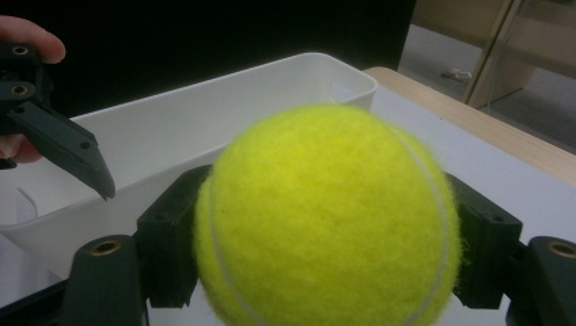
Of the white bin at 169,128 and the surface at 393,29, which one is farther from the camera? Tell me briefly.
That would be the surface at 393,29.
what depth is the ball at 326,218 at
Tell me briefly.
I'd estimate 4.8 centimeters.
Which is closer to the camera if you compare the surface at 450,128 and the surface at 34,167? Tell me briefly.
Looks like the surface at 34,167.
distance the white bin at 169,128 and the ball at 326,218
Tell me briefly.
Around 24.2 centimeters, point to point.
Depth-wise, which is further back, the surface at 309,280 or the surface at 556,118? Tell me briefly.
My answer is the surface at 556,118.
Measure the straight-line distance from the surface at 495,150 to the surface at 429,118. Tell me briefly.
Roughly 8.5 centimeters in a straight line.
